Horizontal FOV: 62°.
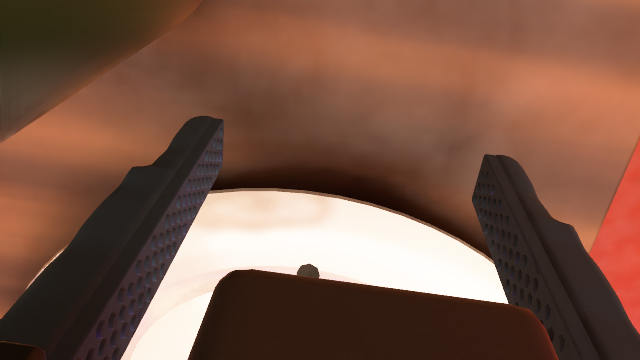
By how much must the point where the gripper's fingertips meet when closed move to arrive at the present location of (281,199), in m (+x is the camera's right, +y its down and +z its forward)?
(-0.023, 0.013, 0.018)

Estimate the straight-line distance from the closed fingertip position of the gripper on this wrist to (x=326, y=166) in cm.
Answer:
3.1

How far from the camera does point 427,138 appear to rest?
19.0cm

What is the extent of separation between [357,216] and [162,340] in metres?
0.116

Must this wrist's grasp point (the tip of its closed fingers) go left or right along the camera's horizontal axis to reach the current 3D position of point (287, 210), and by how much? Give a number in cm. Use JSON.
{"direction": "left", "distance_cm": 2.1}

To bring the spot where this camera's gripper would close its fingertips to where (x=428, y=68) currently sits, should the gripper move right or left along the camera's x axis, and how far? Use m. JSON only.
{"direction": "right", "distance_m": 0.027}

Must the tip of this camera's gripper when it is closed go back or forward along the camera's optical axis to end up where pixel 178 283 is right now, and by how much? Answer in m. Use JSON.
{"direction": "forward", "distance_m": 0.043}

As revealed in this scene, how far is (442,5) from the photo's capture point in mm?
169

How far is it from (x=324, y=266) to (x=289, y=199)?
0.033 meters

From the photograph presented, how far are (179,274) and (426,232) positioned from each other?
3.80 inches

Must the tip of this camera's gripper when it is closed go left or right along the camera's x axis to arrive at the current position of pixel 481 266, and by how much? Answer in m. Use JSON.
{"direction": "right", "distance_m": 0.049}

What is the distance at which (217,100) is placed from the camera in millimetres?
189

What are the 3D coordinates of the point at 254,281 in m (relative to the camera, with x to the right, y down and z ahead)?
(-0.006, 0.009, 0.049)

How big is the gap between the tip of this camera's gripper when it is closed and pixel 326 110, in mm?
28

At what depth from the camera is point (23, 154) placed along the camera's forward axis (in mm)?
206

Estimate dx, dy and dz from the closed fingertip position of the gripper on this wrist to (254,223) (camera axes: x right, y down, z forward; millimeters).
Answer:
(-33, 22, 24)

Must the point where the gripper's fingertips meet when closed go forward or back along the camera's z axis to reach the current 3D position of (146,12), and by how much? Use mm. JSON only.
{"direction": "back", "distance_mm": 55}

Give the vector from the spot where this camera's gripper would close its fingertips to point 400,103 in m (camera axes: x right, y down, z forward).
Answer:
(0.018, -0.020, 0.017)

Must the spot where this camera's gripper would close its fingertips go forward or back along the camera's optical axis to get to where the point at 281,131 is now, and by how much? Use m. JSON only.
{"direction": "forward", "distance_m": 0.025}

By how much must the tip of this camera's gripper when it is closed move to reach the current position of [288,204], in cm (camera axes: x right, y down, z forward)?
(-2.1, 1.5, 1.9)
